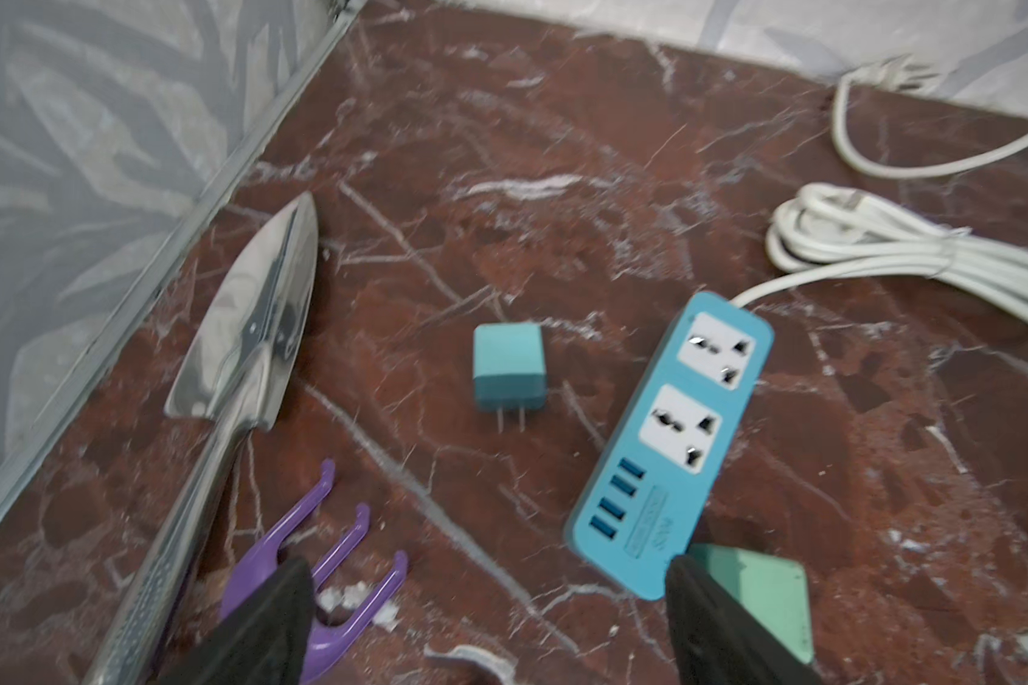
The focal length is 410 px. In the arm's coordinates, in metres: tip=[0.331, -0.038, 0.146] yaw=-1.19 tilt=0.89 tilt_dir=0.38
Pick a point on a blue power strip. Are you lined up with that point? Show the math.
Blue power strip: pixel (643, 500)
Spot straight below the gripper: (487, 562)
Offset right in the image ≈ 0.078 m
Offset up in the image ≈ 0.026 m
Image right, in the arm's axes = (cos(yaw), sin(yaw)) = (cos(-1.19), sin(-1.19)) = (0.372, -0.928)
Image up, in the arm's axes = (-sin(yaw), cos(yaw)) = (0.928, 0.372)
Move = offset right × image right + offset up × image up = 0.078 × (0.372, -0.928) + 0.026 × (0.928, 0.372) = (0.053, -0.063) m
Goal = tip + move = (0.331, -0.038) + (0.053, -0.063) = (0.384, -0.101) m
Length of the move = √(0.053² + (-0.063)²) = 0.082 m
Lined up (within 0.02 m)? 0.082 ≥ 0.02, so no
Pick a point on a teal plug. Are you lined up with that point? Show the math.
Teal plug: pixel (509, 343)
Spot straight below the gripper: (487, 562)
Offset right in the image ≈ 0.015 m
Offset up in the image ≈ 0.109 m
Image right, in the arm's axes = (cos(yaw), sin(yaw)) = (cos(-1.19), sin(-1.19)) = (0.372, -0.928)
Image up, in the arm's axes = (-sin(yaw), cos(yaw)) = (0.928, 0.372)
Move = offset right × image right + offset up × image up = 0.015 × (0.372, -0.928) + 0.109 × (0.928, 0.372) = (0.107, 0.027) m
Goal = tip + move = (0.331, -0.038) + (0.107, 0.027) = (0.438, -0.011) m
Length of the move = √(0.107² + 0.027²) = 0.110 m
Lined up (within 0.02 m)? 0.110 ≥ 0.02, so no
